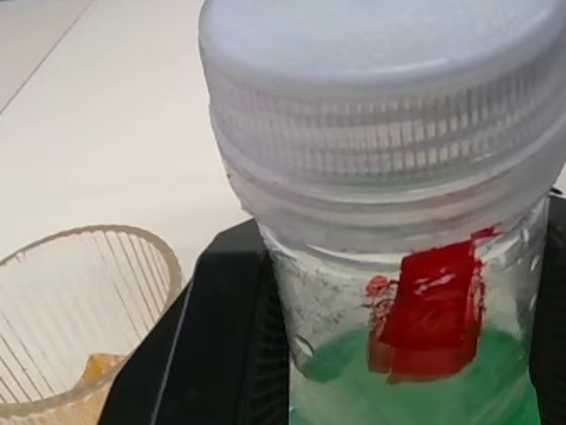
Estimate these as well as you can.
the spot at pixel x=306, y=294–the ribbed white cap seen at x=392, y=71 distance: 29mm
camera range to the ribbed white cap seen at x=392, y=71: 53mm
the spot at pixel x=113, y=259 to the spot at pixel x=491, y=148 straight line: 190mm
